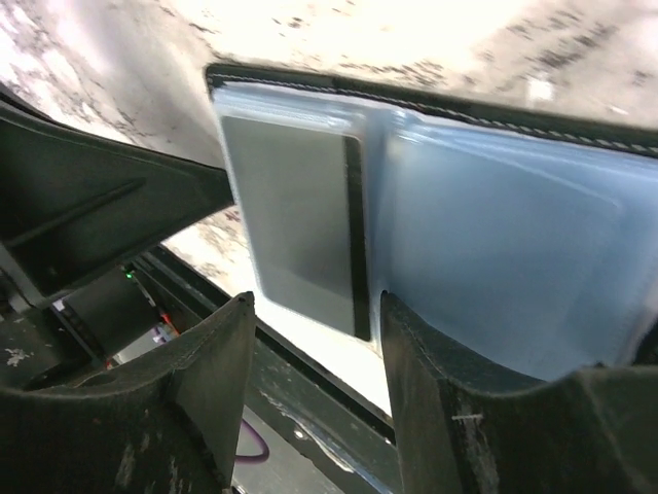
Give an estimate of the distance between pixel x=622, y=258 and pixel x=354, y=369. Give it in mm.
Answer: ~146 mm
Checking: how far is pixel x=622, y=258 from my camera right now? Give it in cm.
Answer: Maybe 8.7 cm.
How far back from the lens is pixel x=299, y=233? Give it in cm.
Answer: The depth is 14.5 cm.
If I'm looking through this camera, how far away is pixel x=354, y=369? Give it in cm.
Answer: I'd say 20.9 cm.
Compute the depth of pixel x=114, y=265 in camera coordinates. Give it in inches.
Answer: It's about 6.0 in away.
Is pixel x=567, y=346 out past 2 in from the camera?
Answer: yes
